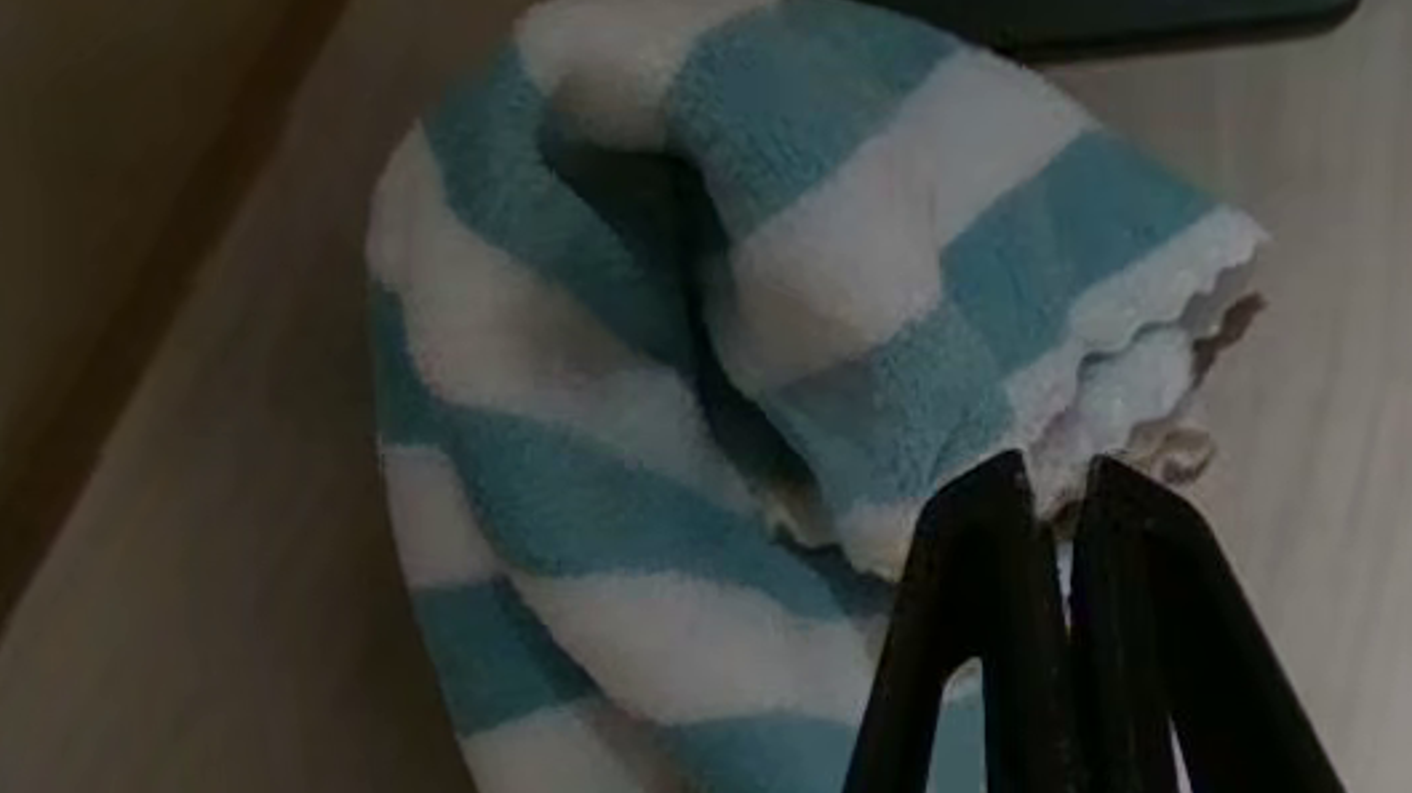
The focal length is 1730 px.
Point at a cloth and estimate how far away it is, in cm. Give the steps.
Pixel: (735, 377)
Edges: (442, 689), (1023, 67)
Span in pixels = sqrt((1023 - 442)^2 + (689 - 67)^2) = 851 px
Physical span ≈ 17.6 cm
Distance = focal length * physical span / span in pixels = 1730 * 17.6 / 851 = 35.8 cm
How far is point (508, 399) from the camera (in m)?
0.299
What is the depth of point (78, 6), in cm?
30.4
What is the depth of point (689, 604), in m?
0.314
